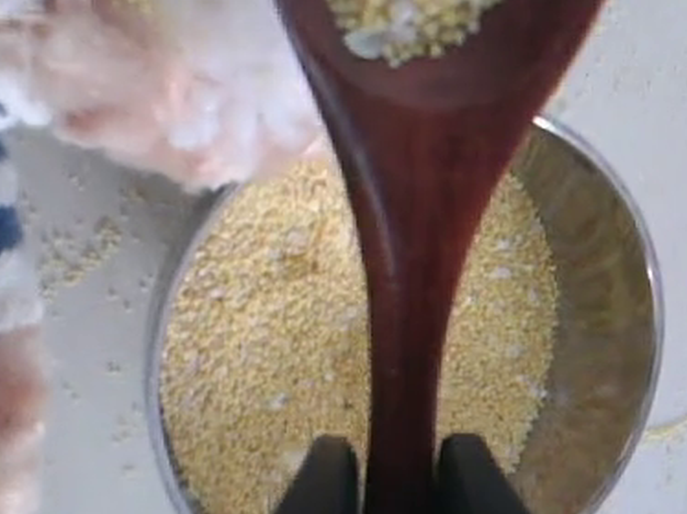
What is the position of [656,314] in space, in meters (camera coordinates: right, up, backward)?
(0.085, -0.016, -0.243)

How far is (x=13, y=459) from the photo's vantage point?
0.156 m

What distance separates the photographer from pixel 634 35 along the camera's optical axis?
11.65 inches

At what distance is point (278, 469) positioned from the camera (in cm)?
23.6

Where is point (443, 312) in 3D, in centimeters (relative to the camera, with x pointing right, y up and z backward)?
(1.1, -0.6, -10.0)

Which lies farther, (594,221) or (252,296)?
(594,221)

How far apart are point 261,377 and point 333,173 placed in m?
0.055

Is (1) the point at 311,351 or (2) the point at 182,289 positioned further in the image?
(1) the point at 311,351

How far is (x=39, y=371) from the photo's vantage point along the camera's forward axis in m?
0.160

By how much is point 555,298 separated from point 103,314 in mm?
131

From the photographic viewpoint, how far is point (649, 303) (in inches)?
9.58

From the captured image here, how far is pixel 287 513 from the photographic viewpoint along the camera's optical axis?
0.311ft

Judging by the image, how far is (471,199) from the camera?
0.099 metres

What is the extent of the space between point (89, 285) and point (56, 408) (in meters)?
0.037

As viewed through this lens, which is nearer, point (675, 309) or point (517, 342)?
point (517, 342)

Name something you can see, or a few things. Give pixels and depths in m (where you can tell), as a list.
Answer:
- steel bowl (623,322): 0.252 m
- teddy bear (166,65)
- wooden spoon (406,212): 0.098 m

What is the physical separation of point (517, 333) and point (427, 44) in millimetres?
175

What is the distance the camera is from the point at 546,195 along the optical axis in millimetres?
254
